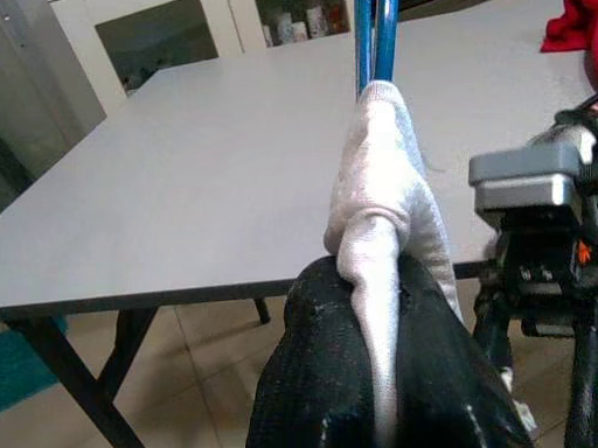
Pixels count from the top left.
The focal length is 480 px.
In the actual world, the spot at (536, 41) is how far from the spot at (164, 95)? Measure in cm. -> Approx. 59.8 centimeters
Looking at this photo, what's the depth of the spot at (126, 292)? Measure in cm. -> Approx. 38.8 centimeters
Checking: how far is the spot at (164, 95) from my camera right now? Measure in cm. -> Approx. 84.9 centimeters
Depth of the spot at (231, 57) from the viewer? Measure in cm. -> Approx. 90.4 centimeters
what is distance between the spot at (126, 292) and the spot at (134, 298)
Measure in cm. -> Approx. 0.9 centimeters
Report the depth value at the spot at (134, 298). Measure in cm. -> Approx. 38.5 centimeters
What is the distance between the spot at (231, 57) and the spot at (375, 200), measured point to point? Measure in cm. -> Approx. 89.2 centimeters
